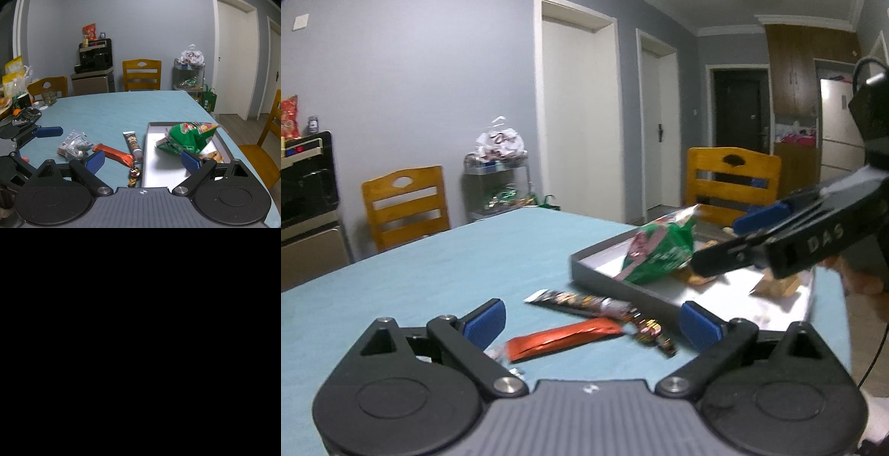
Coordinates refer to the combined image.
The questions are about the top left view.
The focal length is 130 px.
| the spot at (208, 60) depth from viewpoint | 150.6 centimeters. |
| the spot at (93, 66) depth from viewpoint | 140.5 centimeters. |
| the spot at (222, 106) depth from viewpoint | 199.7 centimeters. |
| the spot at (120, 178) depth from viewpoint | 25.4 centimeters. |
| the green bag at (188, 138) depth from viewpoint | 25.5 centimeters. |
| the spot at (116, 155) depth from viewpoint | 29.7 centimeters. |
